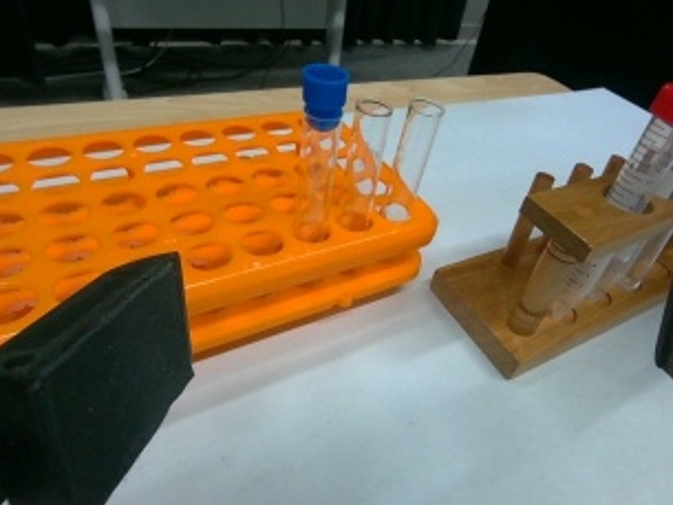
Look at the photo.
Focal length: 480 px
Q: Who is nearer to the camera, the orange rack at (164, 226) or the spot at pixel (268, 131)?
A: the orange rack at (164, 226)
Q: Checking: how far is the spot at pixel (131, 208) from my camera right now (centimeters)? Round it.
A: Maybe 22 centimeters.
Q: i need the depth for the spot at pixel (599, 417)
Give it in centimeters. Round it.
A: It's about 21 centimeters away.
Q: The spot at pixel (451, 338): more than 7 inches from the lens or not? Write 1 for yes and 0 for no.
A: 1
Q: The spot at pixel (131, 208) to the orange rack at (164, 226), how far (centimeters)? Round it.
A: It comes to 2 centimeters.
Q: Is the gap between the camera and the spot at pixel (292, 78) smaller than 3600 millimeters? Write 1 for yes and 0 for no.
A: 1
